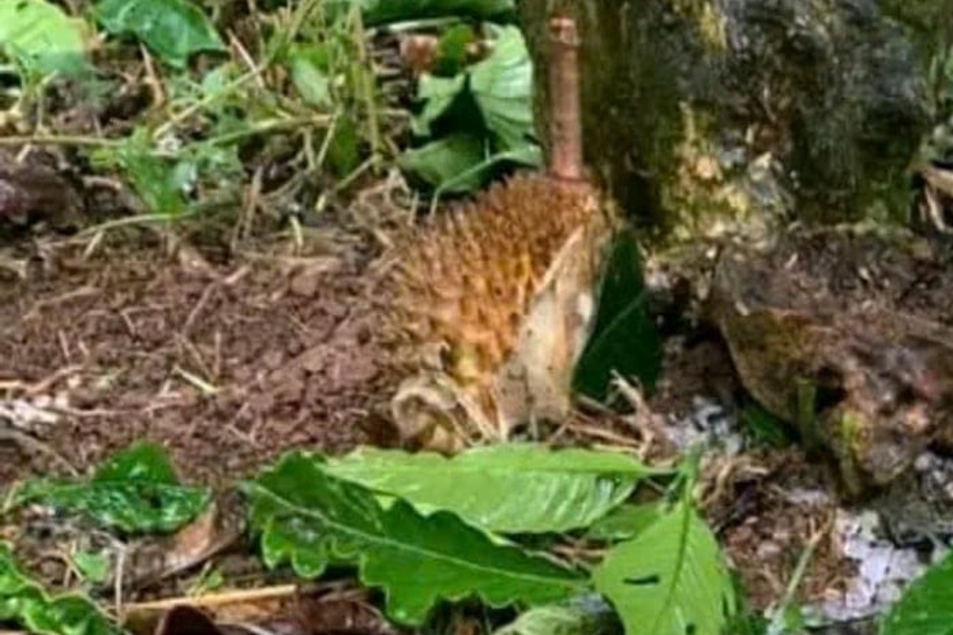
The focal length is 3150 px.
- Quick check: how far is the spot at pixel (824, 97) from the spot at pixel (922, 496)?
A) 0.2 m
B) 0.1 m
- A)
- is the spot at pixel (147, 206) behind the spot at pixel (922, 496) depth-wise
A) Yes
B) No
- A)
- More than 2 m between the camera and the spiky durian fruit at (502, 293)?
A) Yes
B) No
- B)
